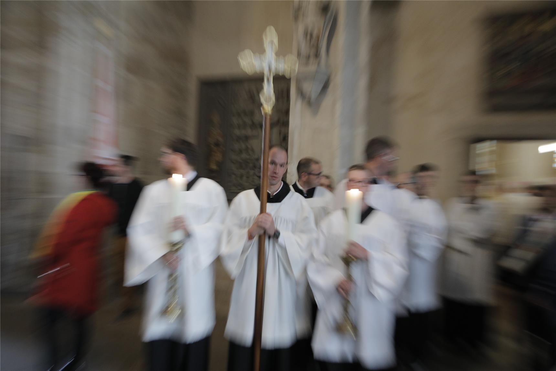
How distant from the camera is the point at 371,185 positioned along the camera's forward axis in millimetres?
2381

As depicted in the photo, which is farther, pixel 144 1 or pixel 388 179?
pixel 144 1

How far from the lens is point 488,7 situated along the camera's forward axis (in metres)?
3.94

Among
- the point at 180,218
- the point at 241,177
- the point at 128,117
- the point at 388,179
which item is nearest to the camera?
the point at 180,218

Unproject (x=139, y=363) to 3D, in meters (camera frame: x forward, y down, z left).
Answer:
(2.45, 1.54, 1.20)

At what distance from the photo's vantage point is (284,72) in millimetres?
1908

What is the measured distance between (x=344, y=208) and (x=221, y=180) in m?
4.97

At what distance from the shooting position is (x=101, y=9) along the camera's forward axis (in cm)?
450

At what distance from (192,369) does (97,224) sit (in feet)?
4.21

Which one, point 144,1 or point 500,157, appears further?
point 144,1

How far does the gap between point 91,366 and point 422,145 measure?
4.68 m

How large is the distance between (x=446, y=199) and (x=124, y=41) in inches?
230

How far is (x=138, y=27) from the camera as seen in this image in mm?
5273

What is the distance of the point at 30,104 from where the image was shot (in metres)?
3.76

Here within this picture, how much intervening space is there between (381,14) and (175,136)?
4.68 m

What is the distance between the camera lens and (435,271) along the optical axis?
2.90 m

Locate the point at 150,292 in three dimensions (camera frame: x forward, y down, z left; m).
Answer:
(2.02, 0.77, 0.91)

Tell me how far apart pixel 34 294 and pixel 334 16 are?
452 cm

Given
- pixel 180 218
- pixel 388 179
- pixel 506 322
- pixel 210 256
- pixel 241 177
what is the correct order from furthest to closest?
pixel 241 177 > pixel 506 322 > pixel 388 179 > pixel 210 256 > pixel 180 218

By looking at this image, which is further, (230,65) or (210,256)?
(230,65)

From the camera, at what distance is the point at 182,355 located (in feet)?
6.59

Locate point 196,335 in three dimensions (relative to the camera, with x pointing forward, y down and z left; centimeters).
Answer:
(195, 103, 56)

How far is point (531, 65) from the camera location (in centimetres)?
380
